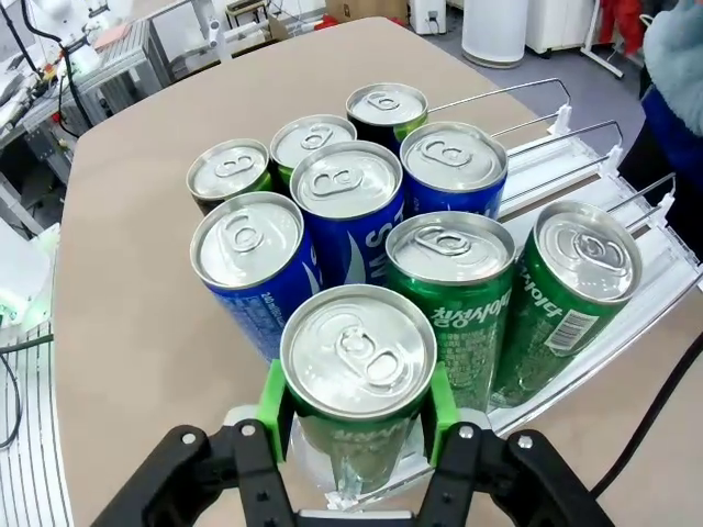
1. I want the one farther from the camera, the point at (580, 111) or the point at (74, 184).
point at (580, 111)
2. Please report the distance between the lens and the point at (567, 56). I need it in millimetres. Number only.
2090
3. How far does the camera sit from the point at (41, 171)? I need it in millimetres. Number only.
1665
